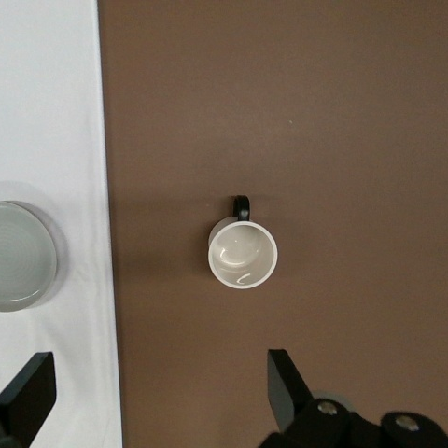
**Question:** How far past the fingertips, in the pointing direction, is the white mug, in centimetres? Reply in plain English.
**Answer:** About 41.1 cm.

**Question:** Relative to where the hand is now, is the white mug left or right? Reply in plain English.
**Answer:** Right.

